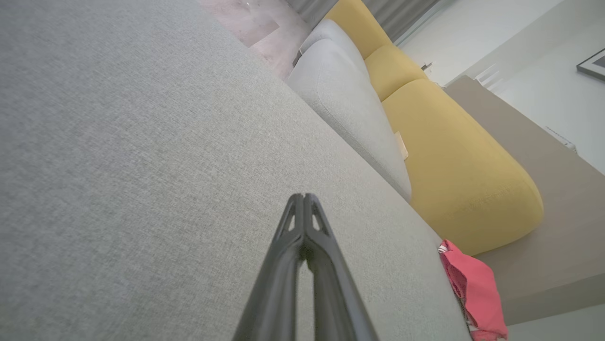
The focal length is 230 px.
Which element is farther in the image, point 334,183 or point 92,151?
point 334,183

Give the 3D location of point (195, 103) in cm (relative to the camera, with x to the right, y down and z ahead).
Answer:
(-10.0, -7.2, 21.6)

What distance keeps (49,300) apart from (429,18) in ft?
12.53

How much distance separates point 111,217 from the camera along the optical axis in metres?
0.13

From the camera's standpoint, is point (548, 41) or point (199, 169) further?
point (548, 41)

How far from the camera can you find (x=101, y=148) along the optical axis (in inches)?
5.59

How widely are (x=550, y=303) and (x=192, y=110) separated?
110.4 centimetres

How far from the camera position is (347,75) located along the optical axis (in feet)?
3.27

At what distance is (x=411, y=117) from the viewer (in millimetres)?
1264

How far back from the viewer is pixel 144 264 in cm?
13.2

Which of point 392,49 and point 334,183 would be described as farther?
point 392,49

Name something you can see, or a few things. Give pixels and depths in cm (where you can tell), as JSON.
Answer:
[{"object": "small pale tag", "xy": [402, 145]}, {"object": "yellow cushion", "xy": [453, 180], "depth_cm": 82.4}, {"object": "grey cushion", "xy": [341, 94], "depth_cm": 74.8}]

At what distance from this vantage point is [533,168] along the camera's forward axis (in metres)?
0.93

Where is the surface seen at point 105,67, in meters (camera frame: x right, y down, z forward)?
(-0.152, -0.088, 0.171)

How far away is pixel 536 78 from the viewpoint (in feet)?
4.86

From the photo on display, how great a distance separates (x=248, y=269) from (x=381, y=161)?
661 mm

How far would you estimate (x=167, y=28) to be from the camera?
25.1 cm

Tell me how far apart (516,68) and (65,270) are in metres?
2.43
